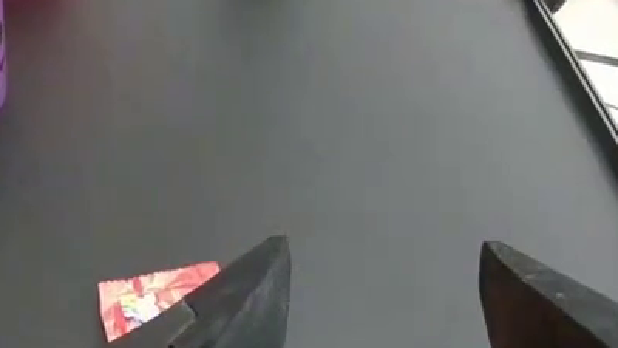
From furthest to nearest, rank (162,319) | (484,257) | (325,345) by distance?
(325,345), (484,257), (162,319)

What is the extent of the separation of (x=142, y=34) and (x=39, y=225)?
0.191 metres

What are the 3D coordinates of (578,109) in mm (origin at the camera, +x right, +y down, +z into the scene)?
(319, -77, 567)

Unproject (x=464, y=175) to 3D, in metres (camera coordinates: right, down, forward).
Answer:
(0.143, 0.001, 0.450)

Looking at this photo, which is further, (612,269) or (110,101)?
(612,269)

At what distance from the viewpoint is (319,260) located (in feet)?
1.183

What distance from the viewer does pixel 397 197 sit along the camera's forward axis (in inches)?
16.29

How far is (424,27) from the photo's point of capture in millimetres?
567

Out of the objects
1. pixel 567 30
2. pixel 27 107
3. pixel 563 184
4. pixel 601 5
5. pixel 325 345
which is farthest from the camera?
pixel 601 5

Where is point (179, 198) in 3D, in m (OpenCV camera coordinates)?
(-0.090, 0.017, 0.358)

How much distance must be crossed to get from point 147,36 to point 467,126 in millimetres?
309

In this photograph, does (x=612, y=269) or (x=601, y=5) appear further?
(x=601, y=5)

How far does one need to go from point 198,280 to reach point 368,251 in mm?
127

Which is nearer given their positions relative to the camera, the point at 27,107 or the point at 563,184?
the point at 27,107

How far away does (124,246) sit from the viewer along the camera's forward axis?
328 mm

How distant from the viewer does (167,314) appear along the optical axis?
0.073 metres

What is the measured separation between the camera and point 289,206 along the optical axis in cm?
38.0

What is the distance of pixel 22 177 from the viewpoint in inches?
13.24

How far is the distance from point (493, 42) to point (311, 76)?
26.4 cm

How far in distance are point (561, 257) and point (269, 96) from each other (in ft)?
0.962

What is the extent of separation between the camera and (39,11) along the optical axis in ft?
1.381

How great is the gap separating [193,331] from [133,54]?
0.396m

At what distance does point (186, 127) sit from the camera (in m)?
0.394
